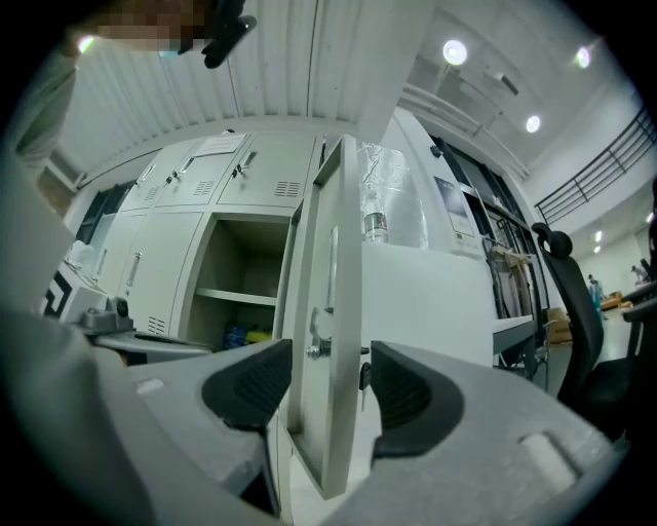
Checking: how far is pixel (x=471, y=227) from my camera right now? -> ~115.1 cm.
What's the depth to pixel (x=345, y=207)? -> ~13.7 cm.
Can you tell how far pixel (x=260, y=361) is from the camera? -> ~6.2 cm.
